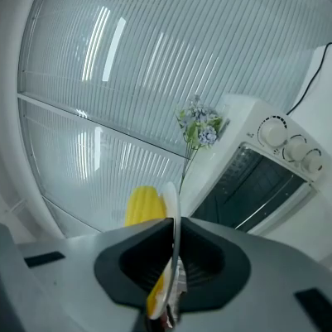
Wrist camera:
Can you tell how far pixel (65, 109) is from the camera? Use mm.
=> It's about 535 mm away.
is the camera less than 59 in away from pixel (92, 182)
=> yep
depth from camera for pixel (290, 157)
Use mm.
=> Approximately 161 mm.
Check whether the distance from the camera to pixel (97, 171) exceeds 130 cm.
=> nope
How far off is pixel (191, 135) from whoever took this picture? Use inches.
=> 11.1 in from the camera.
